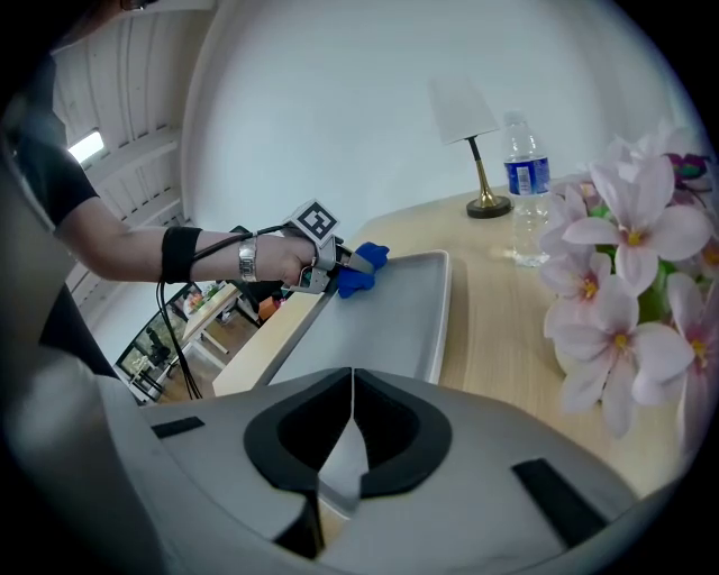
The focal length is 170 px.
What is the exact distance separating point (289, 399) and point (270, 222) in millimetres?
1701

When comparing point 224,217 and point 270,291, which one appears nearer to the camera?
point 270,291

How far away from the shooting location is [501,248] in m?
0.266

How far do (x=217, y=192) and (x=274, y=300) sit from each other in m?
1.622

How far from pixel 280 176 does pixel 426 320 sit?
4.306 ft

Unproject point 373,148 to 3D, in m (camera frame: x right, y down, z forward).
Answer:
(0.082, -0.636, 0.664)

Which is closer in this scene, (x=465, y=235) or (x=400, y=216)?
(x=465, y=235)

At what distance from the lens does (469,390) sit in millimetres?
138

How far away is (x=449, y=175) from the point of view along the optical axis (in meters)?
0.588

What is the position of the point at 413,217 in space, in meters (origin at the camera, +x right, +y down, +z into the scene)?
(0.229, -0.269, 0.626)

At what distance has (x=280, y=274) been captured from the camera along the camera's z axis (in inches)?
10.10

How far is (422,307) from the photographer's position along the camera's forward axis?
0.801 feet

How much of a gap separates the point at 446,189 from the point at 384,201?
1.013 feet

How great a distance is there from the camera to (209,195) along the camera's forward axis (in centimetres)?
173.6

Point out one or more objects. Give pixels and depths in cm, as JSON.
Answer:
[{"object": "cloth", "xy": [357, 283], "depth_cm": 33.0}]

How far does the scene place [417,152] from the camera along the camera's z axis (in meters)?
0.591

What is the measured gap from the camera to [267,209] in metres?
1.326

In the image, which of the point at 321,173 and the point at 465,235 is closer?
the point at 465,235
